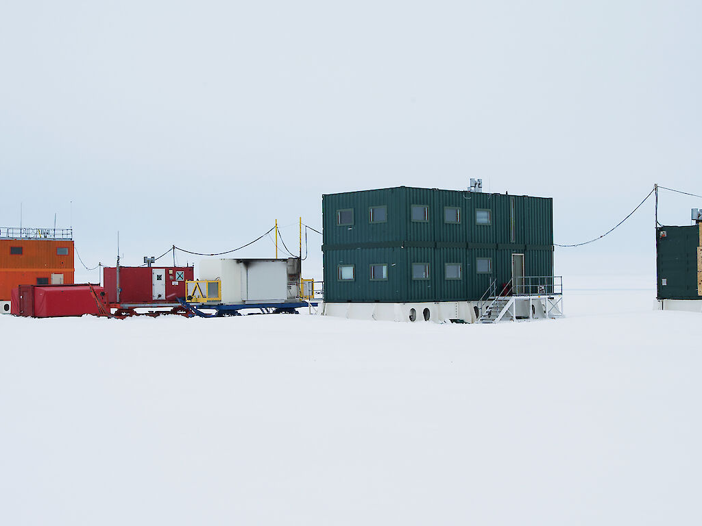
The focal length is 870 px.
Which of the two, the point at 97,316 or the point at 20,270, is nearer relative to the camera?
the point at 97,316

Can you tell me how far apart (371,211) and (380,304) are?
4091mm

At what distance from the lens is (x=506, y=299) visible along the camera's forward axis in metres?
38.2

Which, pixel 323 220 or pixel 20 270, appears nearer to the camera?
pixel 323 220

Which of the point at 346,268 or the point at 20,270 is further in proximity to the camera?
the point at 20,270

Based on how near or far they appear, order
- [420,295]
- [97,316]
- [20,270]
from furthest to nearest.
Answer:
[20,270] → [97,316] → [420,295]

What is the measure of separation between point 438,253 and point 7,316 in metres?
24.2

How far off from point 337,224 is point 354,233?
1.18 metres

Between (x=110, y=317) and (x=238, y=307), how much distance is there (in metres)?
6.38

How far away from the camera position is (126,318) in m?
41.8

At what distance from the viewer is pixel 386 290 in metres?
36.8

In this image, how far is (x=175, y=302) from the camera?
151ft

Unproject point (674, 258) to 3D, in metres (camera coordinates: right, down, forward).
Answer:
(15.39, -0.21, 41.42)

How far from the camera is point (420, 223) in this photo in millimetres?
37190

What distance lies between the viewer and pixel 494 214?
131 feet

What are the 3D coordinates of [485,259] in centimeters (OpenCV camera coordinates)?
(613, -17, 3960)

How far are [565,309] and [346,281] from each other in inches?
786

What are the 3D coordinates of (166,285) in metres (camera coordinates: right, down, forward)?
(-10.15, 1.27, 47.99)

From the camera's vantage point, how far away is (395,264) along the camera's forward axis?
36.5 meters

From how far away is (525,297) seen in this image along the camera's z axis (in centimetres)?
3810

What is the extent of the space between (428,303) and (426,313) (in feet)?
1.49

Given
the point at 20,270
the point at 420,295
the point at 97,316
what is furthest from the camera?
the point at 20,270

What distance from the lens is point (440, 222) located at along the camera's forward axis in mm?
37972
